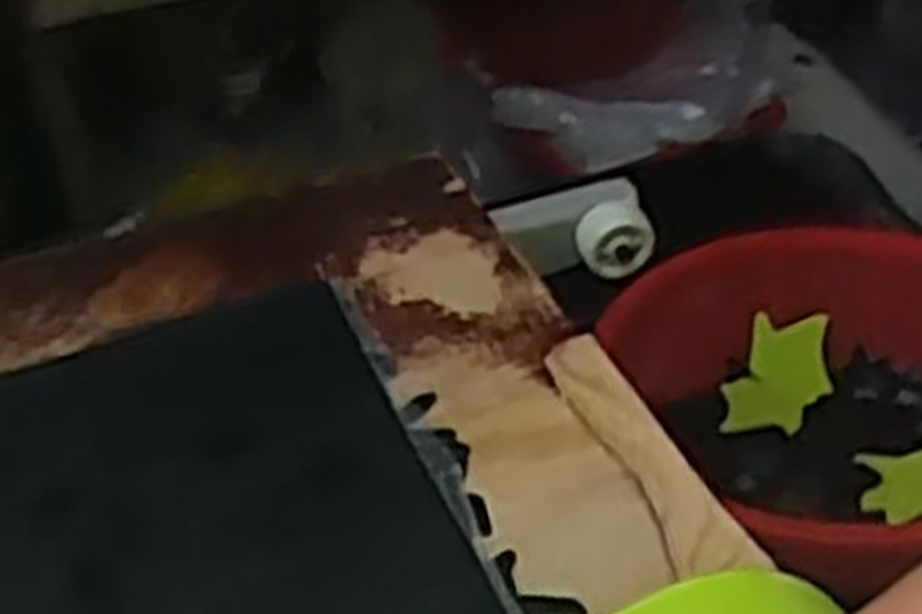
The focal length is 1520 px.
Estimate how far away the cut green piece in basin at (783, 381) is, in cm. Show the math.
Edges: (762, 312), (762, 429)
Actual size ≈ 10.5 cm
Size in the image = 429 − 312 = 117 px
Depth = focal length × actual size ÷ size in the image = 1520 × 10.5 ÷ 117 = 136.4 cm
